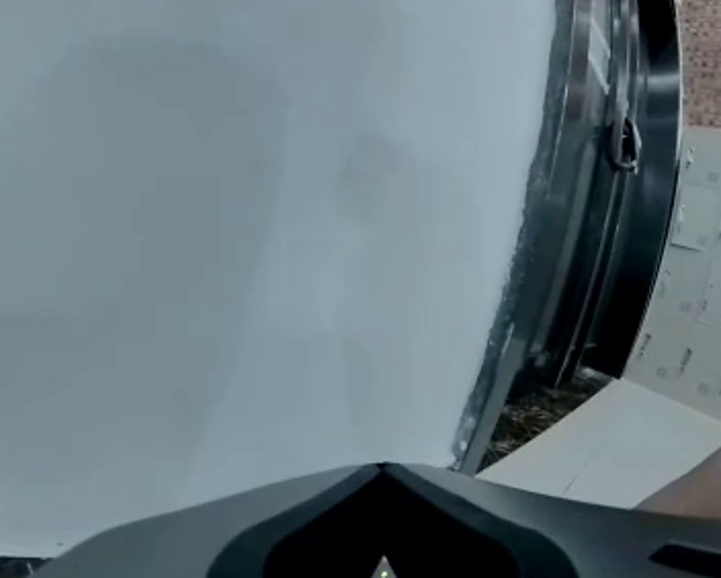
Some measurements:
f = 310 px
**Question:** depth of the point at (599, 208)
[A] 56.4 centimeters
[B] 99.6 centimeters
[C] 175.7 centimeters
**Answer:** B

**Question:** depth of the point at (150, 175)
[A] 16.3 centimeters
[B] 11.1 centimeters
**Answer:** A

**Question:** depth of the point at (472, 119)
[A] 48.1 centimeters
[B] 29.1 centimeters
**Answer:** B

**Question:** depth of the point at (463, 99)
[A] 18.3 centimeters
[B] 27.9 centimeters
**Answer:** B

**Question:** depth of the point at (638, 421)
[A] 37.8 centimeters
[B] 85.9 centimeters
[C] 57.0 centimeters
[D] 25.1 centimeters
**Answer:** B

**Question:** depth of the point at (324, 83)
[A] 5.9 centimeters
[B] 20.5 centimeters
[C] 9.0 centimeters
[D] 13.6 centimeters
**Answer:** B

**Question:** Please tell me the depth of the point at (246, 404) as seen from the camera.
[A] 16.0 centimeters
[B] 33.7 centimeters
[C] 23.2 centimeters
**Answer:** C

